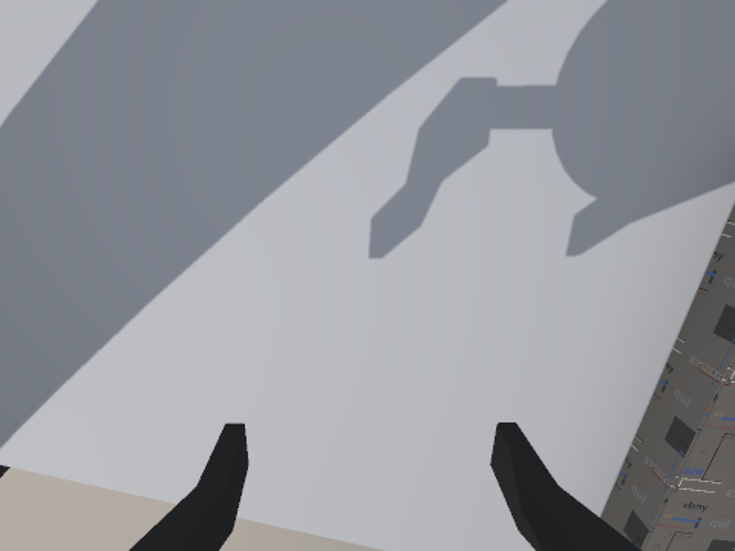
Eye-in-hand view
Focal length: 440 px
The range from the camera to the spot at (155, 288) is 7.5in.
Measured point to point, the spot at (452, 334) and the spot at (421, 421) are 1.9in apart.
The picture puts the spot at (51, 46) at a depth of 6.2in.
